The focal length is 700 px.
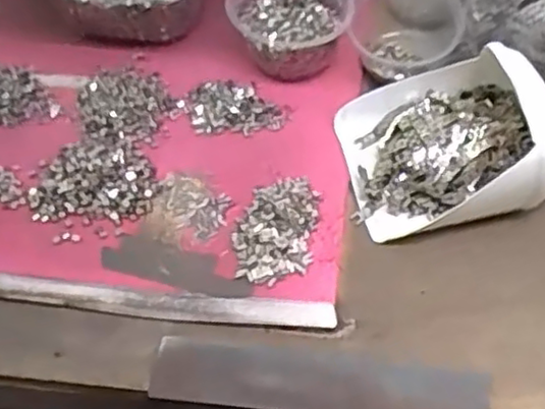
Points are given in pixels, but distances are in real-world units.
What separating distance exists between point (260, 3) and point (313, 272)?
282 millimetres

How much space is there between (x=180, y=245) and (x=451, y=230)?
0.226m

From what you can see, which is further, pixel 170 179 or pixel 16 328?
pixel 170 179

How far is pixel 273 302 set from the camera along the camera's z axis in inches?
21.36

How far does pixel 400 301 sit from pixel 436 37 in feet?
1.054

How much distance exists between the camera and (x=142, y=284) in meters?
0.557

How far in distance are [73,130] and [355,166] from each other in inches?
9.84

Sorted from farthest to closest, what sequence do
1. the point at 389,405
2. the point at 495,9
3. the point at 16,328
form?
the point at 495,9 > the point at 16,328 > the point at 389,405

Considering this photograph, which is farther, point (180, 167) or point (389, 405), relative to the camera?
point (180, 167)

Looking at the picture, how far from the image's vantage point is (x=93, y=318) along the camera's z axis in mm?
549

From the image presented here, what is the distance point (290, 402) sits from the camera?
1.633ft

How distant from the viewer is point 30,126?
666mm

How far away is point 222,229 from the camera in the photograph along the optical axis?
586mm

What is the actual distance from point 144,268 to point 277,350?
0.126m

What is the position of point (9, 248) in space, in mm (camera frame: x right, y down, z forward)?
(-203, 36, 580)

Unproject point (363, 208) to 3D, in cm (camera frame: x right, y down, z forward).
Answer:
(7.9, 0.3, 60.3)

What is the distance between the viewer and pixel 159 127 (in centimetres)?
65.6

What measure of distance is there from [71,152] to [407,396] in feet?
1.141

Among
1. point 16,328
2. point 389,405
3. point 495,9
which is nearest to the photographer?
point 389,405

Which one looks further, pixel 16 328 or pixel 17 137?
pixel 17 137

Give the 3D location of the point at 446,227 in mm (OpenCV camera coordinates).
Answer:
(149, 19, 585)

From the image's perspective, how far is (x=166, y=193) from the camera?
0.607 metres

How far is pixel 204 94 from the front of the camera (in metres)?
0.666
